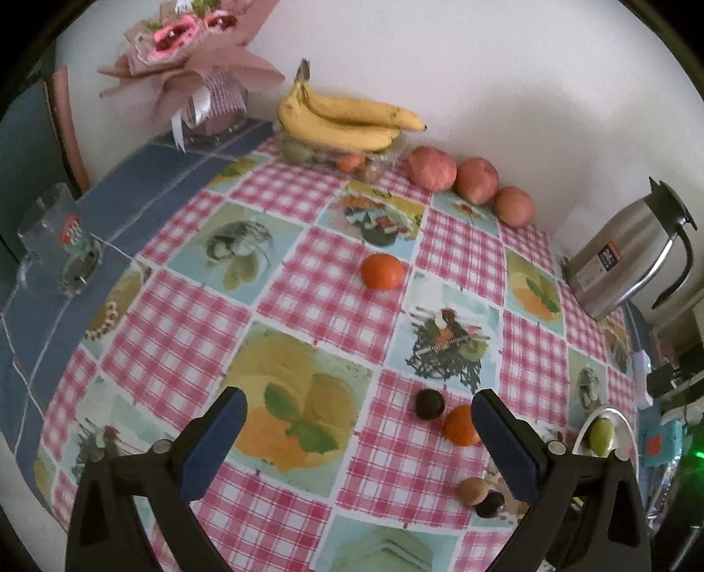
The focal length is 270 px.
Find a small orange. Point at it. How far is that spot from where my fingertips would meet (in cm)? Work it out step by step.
Where the fingertips would meet: at (356, 380), depth ≈ 13.1 cm
Small orange: at (382, 271), depth ≈ 23.8 cm
Ahead = object depth − fingertip depth = 23.8 − 13.1 = 10.7 cm
Right of the fingertips ≈ 2.3 cm
Down from the fingertips ≈ -6.9 cm
Distance = √(ahead² + right² + down²) = √(10.7² + 2.3² + (-6.9)²) = 12.9 cm
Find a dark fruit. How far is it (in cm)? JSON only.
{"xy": [429, 400], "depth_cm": 20.0}
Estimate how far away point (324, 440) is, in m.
0.184
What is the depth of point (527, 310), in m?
0.291
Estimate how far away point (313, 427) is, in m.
0.188
